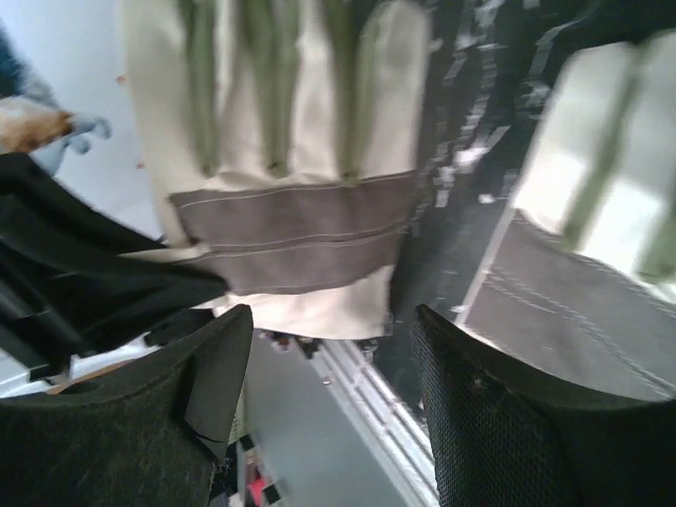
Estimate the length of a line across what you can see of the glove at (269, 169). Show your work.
Physical span ~ 13.5 cm
Edge pixels: (150, 169), (413, 169)
Apparent span = 413 - 150 = 263 px
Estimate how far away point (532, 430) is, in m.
0.06
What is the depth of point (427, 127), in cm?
25.0
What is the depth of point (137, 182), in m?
0.66
